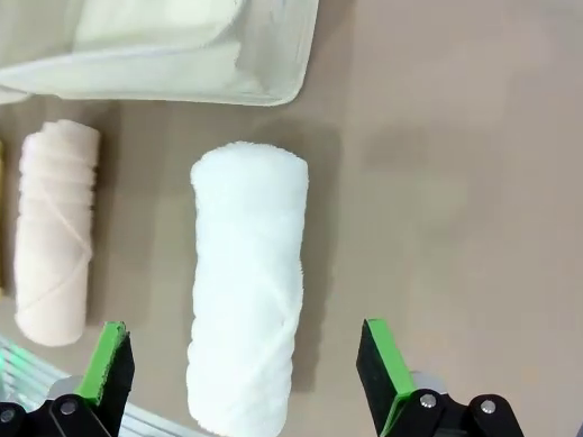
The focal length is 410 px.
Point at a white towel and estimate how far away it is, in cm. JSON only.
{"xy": [246, 290], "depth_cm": 26.1}
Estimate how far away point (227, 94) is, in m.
0.30
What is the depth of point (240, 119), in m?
0.33
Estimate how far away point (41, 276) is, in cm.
34.7
